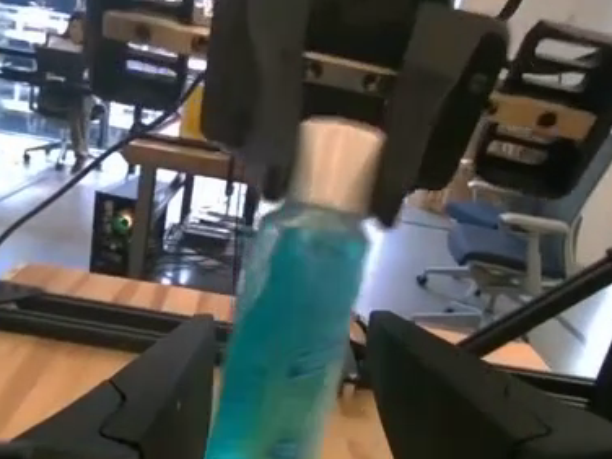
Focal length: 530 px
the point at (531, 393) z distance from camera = 0.07 m
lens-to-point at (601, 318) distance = 3.51 m
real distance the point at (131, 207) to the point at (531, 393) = 2.32 m
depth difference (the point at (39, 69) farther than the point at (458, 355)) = 3.33 m
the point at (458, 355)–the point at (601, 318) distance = 3.92 m
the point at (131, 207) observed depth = 2.25 m
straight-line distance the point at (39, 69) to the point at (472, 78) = 3.89 m
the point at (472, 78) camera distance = 0.17 m
